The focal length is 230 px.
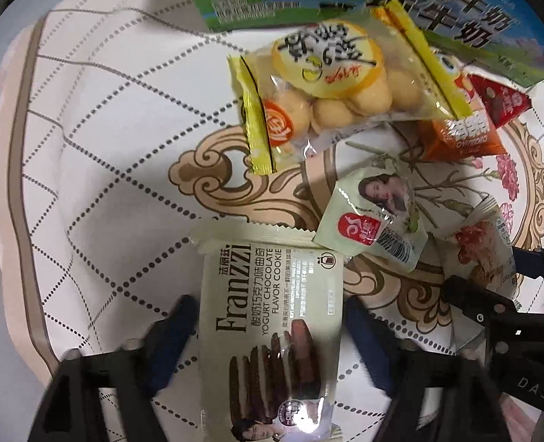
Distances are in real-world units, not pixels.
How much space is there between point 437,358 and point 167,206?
13.2cm

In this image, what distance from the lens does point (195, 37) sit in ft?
0.408

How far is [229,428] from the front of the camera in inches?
2.52

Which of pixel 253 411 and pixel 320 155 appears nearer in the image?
pixel 253 411

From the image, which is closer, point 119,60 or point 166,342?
point 166,342

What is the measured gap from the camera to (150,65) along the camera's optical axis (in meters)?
0.123

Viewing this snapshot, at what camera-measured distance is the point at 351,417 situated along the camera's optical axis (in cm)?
9.0

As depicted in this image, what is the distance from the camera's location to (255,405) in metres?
0.068

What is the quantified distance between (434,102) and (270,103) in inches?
3.19

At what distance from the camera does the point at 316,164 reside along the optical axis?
11.4 cm

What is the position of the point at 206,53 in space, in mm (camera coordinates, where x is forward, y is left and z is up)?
(126, 44, 116)

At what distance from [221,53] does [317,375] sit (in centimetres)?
19.1

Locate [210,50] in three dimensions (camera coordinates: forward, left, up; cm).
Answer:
(12.6, 4.2, 11.9)

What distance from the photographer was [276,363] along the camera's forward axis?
77 mm

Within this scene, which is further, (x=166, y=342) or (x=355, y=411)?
(x=355, y=411)

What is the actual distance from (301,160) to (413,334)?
11.3 centimetres

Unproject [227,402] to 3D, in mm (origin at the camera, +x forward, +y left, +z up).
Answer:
(69, 17, -70)

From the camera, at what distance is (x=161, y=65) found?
123 mm

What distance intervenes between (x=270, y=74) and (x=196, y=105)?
0.157 ft

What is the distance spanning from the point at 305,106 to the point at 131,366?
0.402ft

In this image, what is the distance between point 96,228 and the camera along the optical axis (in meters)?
0.101
